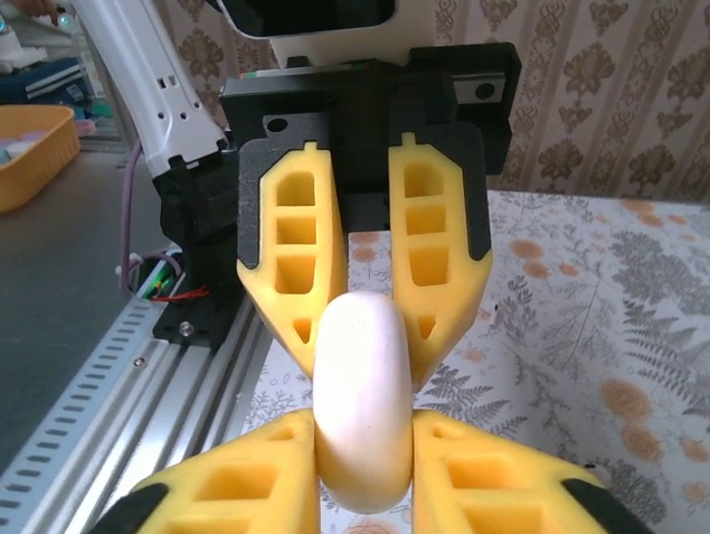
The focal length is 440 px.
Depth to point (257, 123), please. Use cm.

13.9 cm

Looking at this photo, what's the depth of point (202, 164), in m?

0.392 m

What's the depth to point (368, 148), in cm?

14.8 cm

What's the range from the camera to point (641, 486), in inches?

12.5 in

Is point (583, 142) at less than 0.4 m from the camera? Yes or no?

no

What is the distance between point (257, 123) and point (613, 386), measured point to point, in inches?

15.3 in

